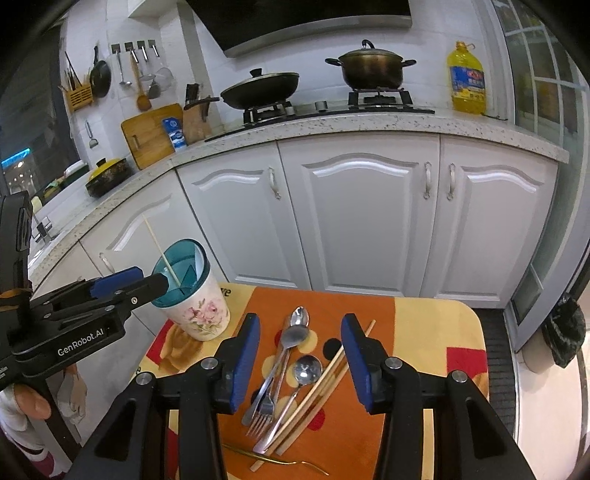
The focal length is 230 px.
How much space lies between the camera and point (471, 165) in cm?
42.5

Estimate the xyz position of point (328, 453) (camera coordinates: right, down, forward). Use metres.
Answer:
(0.037, 0.227, 0.198)

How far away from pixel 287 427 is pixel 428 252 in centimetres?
65.5

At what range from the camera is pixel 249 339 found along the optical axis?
99mm

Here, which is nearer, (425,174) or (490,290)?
(425,174)

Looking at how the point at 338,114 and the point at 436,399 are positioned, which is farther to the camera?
the point at 338,114

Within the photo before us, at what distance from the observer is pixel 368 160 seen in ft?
1.76

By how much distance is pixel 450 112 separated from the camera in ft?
1.74

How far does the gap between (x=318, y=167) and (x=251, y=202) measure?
27.5 centimetres

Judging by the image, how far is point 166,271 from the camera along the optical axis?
0.36m

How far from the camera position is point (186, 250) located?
365 millimetres

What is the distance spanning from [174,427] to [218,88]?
146.4 cm

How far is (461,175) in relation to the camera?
45.6 centimetres

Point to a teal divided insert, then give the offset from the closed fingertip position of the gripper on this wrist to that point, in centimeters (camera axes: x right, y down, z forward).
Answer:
(190,275), offset (-19.2, -1.3, 24.7)

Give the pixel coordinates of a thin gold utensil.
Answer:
[277,461]

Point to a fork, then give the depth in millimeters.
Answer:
[264,410], 254 millimeters

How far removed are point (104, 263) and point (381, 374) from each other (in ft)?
2.50

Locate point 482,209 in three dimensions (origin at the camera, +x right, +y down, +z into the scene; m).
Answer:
(0.539, -0.152, 0.487)

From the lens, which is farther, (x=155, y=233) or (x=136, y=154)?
(x=136, y=154)

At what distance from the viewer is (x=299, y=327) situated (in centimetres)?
34.4
